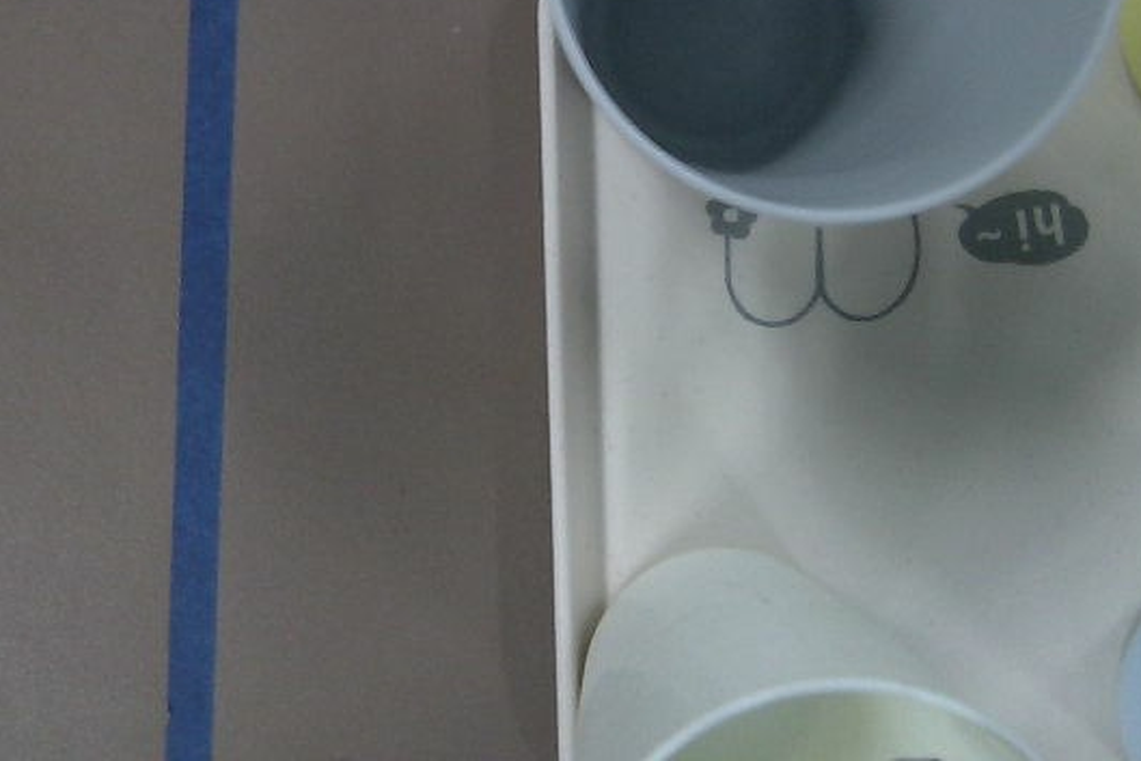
- how long the small dark badge near x=1032, y=227 is? In inches, please.
- Somewhere around 1.1in.
- Please report the distance between the lens and the small dark badge near x=1032, y=227. In inches, please.
- Close to 8.5in.
- Looking at the small dark badge near x=1032, y=227, how wide is it? In inches, please.
- About 0.6in.
